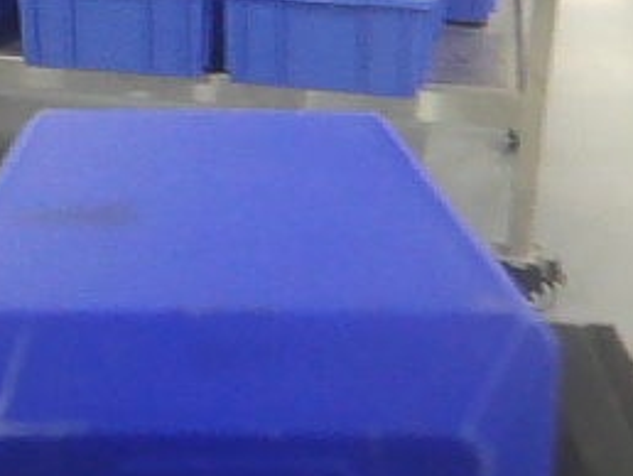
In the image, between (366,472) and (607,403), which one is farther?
(607,403)

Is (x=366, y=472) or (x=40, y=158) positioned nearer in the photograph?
(x=366, y=472)

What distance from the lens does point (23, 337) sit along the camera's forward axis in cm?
8.1

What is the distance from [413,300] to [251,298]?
11 mm

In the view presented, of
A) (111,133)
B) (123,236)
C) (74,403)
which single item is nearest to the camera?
(74,403)

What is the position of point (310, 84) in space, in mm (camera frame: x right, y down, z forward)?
(-9, -234, 1842)

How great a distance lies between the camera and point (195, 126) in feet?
0.427

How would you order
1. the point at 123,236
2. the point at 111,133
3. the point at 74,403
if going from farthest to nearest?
the point at 111,133 → the point at 123,236 → the point at 74,403

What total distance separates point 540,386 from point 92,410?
2.9 cm

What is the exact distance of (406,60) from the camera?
70.59 inches

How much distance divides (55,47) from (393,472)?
190.4 cm

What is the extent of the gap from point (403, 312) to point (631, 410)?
28 millimetres

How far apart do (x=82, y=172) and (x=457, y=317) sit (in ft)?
0.145

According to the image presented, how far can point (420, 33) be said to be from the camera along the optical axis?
5.800 ft

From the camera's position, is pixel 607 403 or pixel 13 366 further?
pixel 607 403

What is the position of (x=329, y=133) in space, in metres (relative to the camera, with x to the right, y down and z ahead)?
(0.001, -0.011, 0.130)

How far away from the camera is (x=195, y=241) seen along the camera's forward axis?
3.84 inches

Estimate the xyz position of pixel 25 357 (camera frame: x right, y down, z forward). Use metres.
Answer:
(-0.019, 0.008, 0.080)

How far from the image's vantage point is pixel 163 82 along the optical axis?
1876 mm

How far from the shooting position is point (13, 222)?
100mm

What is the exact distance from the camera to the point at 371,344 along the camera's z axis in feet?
0.273

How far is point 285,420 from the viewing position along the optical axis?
0.259ft

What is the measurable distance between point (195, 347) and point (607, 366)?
0.139ft
